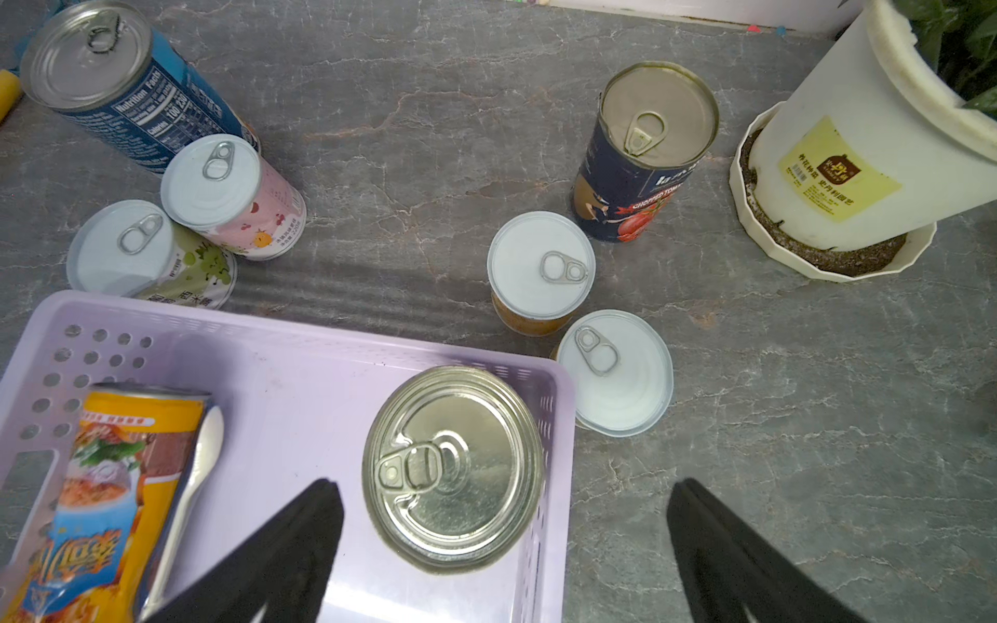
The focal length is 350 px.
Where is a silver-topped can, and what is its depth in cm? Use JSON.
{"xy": [452, 450], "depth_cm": 16.6}
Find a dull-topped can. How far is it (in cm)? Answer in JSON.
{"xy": [226, 195], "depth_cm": 26.0}
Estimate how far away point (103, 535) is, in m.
0.211
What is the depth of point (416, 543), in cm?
15.5
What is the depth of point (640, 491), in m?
0.262
